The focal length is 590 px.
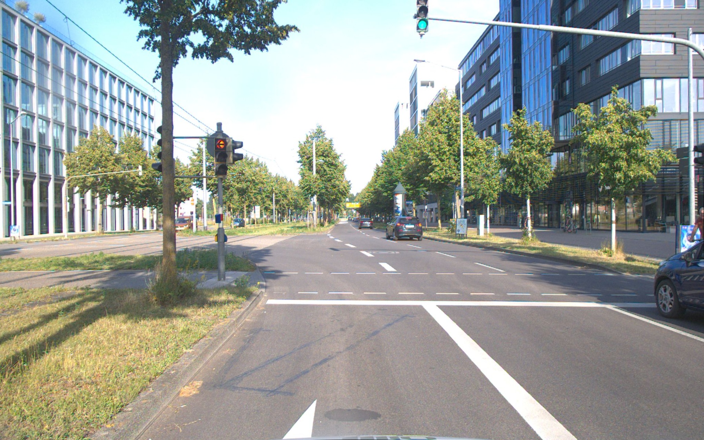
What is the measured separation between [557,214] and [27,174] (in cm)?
6083

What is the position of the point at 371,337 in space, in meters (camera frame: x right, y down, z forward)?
(0.17, 1.46, 7.53)

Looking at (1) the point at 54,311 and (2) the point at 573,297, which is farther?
(2) the point at 573,297

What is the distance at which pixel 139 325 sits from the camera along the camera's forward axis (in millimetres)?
7600

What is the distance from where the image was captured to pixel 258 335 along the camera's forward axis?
7542mm

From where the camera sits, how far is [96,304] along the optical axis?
9515 mm

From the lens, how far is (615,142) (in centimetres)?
1854

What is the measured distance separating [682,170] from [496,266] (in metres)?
6.01

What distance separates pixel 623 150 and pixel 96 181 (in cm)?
5789

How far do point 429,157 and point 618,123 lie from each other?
2444 cm

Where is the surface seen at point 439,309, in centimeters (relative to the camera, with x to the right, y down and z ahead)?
(134, 146, 977)

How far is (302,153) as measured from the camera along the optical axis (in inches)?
2566

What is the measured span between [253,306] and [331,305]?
1.51m

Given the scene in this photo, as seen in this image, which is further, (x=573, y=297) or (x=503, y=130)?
(x=503, y=130)

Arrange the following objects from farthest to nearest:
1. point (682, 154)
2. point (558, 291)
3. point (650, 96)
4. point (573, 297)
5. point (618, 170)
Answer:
1. point (650, 96)
2. point (618, 170)
3. point (682, 154)
4. point (558, 291)
5. point (573, 297)

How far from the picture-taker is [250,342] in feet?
23.5

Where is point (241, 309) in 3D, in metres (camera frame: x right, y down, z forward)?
(-1.73, 1.31, 8.78)

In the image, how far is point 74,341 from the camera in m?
6.54

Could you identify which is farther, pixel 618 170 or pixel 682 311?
pixel 618 170

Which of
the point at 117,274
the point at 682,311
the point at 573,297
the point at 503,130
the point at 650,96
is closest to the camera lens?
the point at 682,311

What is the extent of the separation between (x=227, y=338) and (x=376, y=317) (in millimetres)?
2625

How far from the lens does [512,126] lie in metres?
29.6

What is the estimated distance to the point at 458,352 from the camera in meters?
6.66
